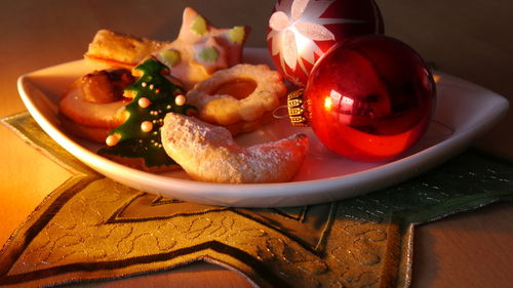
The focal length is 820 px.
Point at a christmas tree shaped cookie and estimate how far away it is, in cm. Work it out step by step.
Position in the image: (146, 120)
Edge pixels: (132, 166), (162, 64)
Size in pixels = √((162 - 132)² + (166 - 64)²) = 106 px
Real size ≈ 5.2 cm
Depth = focal length × real size / size in pixels = 820 × 5.2 / 106 = 40.2 cm
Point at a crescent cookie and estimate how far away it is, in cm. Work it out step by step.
Position in the image: (229, 156)
Edge pixels: (162, 140), (300, 166)
Size in pixels = √((300 - 162)² + (166 - 140)²) = 140 px
Real size ≈ 6.2 cm
Depth = focal length × real size / size in pixels = 820 × 6.2 / 140 = 36.3 cm
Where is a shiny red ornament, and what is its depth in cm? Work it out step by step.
Position in the image: (367, 98)
Edge pixels: (290, 115), (434, 84)
Size in pixels = √((434 - 290)² + (115 - 84)²) = 147 px
Real size ≈ 6.4 cm
Depth = focal length × real size / size in pixels = 820 × 6.4 / 147 = 35.7 cm
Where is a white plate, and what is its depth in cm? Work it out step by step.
Position in the image: (317, 167)
Edge pixels: (34, 118), (489, 126)
Size in pixels = √((489 - 34)² + (126 - 118)²) = 455 px
Real size ≈ 21.1 cm
Depth = focal length × real size / size in pixels = 820 × 21.1 / 455 = 38.0 cm
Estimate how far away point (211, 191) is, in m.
0.344
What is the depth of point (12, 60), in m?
0.532
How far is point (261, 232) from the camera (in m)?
0.343
